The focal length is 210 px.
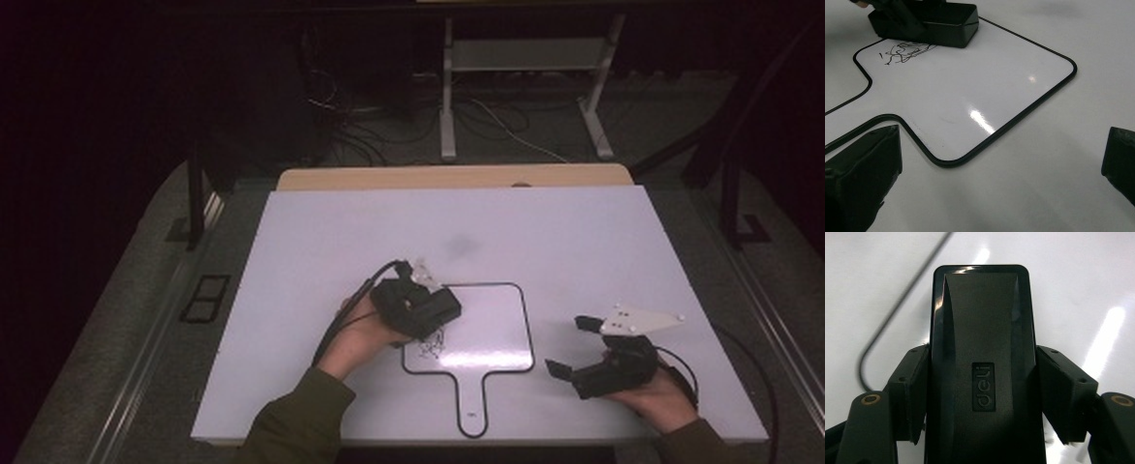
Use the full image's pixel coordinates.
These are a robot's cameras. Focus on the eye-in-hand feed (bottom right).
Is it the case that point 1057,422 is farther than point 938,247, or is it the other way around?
point 938,247

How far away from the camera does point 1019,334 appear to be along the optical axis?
0.288ft

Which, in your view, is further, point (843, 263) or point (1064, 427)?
point (843, 263)

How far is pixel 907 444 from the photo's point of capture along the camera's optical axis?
0.10m

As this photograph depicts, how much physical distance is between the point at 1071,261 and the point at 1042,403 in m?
0.11

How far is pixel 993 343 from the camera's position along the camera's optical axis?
0.279ft

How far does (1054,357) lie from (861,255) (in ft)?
0.51

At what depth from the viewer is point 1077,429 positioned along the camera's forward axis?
7.0cm

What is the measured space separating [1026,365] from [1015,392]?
12 mm

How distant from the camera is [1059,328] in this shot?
0.13 meters

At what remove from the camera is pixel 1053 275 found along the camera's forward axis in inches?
5.63

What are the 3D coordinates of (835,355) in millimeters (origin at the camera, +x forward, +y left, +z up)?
(129, 94, -5)

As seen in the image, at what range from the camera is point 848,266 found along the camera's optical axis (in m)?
0.15

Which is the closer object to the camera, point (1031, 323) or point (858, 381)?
point (1031, 323)

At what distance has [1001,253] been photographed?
14.7 centimetres

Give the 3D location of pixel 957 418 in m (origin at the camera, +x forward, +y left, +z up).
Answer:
(0.075, 0.008, -0.026)

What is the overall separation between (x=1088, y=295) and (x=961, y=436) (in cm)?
12.0
